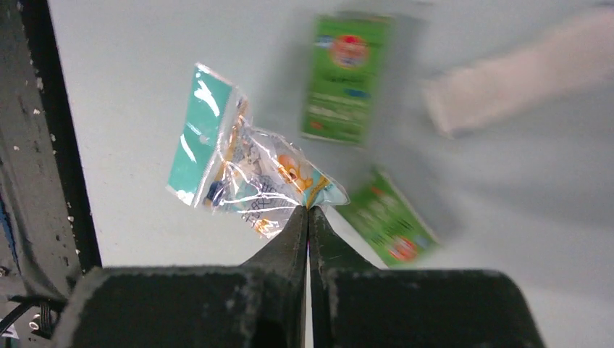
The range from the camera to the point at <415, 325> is 3.1 cm.
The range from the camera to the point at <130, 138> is 20.7 cm.
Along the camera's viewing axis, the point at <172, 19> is 17.2 cm out.
